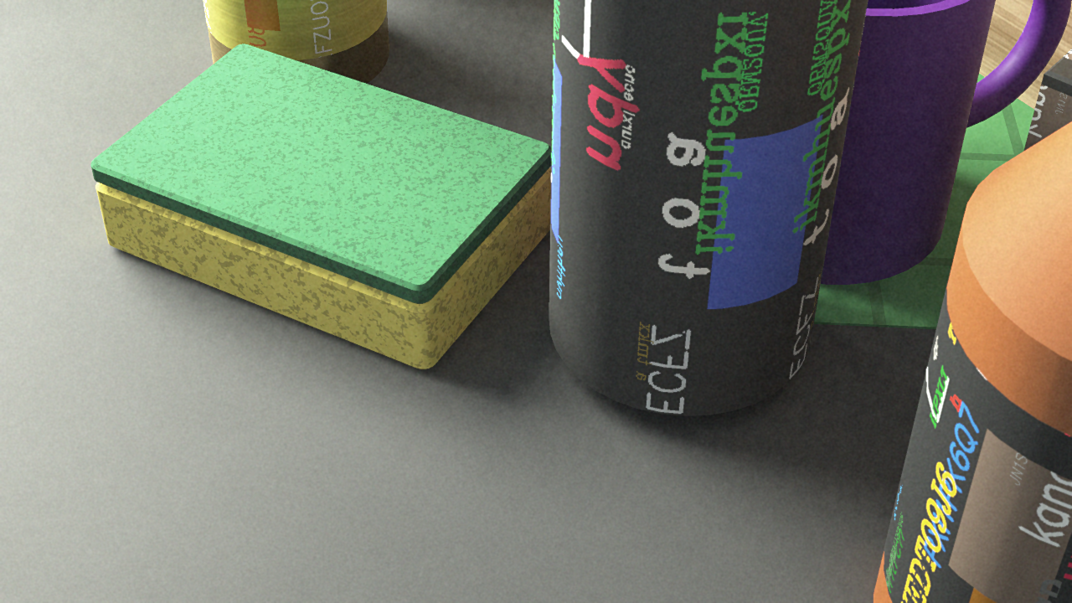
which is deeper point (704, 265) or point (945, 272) point (945, 272)
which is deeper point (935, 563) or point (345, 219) point (345, 219)
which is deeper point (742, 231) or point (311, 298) point (311, 298)
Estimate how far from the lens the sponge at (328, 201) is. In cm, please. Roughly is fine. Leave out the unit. 39
